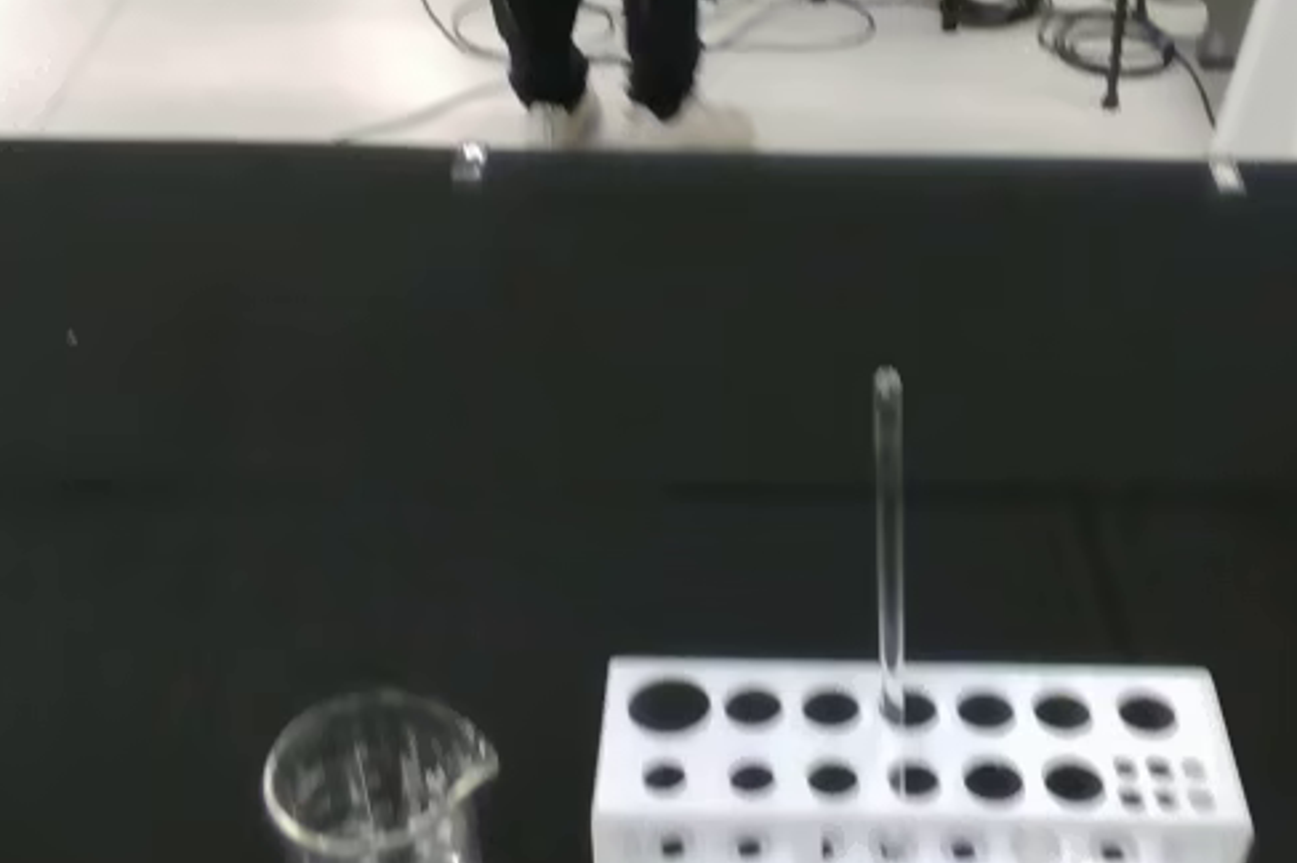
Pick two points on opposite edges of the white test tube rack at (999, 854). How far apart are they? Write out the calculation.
Real size ≈ 22.8 cm
Opposite edges: (592, 853), (1247, 856)
Size in the image = √((1247 − 592)² + (856 − 853)²) = 655 px
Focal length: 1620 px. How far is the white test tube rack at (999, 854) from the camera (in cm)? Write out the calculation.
Depth = focal length × real size / size in the image = 1620 × 22.8 / 655 = 56.4 cm
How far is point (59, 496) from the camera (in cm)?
79.2
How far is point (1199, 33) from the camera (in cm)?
294.8
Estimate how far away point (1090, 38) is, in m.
2.904
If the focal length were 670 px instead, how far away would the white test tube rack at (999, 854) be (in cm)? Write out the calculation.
Depth = focal length × real size / size in the image = 670 × 22.8 / 655 = 23.3 cm
